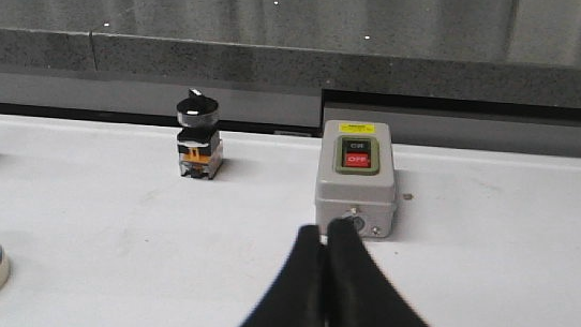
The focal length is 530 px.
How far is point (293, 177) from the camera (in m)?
0.47
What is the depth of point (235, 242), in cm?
39.0
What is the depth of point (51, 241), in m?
0.38
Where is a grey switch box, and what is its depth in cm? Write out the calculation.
Location: (354, 187)
Opposite edges: (317, 176), (394, 181)
Size in pixels = √((394 - 317)² + (181 - 176)²) = 77 px
Actual size ≈ 5.6 cm
Distance from the camera = focal length · actual size / size in pixels = 530 · 5.6 / 77 = 38.5 cm
